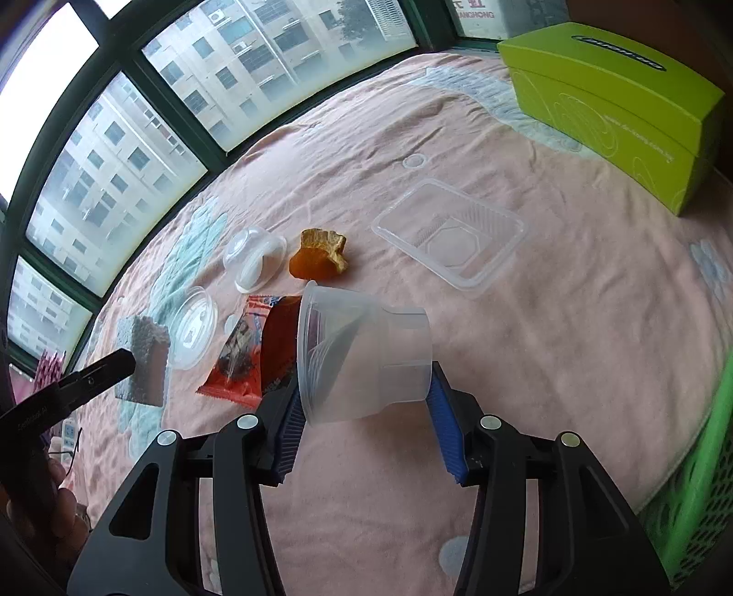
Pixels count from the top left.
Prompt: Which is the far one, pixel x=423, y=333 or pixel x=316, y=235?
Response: pixel x=316, y=235

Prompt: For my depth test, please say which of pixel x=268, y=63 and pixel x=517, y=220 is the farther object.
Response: pixel x=268, y=63

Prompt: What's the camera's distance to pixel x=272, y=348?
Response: about 17.1 centimetres

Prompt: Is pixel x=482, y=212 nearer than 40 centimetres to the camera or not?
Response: yes

